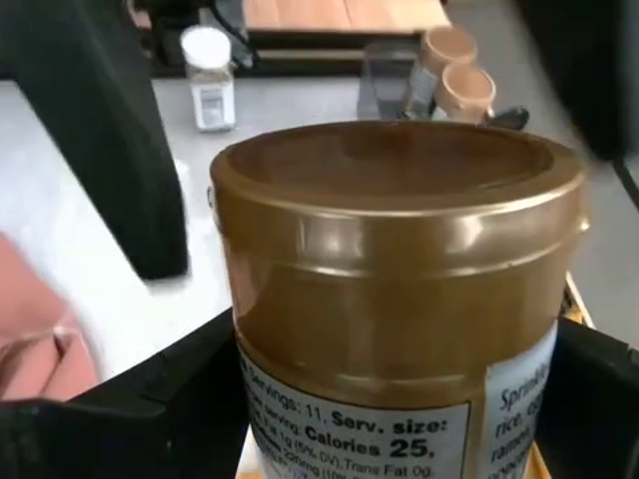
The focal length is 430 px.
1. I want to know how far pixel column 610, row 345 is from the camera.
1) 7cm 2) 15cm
1)
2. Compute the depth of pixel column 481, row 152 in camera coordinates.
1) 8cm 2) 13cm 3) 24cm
1)
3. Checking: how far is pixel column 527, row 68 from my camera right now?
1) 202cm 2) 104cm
1)
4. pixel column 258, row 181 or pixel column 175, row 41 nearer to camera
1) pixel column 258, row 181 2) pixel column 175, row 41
1)
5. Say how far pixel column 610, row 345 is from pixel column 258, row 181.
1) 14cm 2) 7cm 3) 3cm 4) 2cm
2)
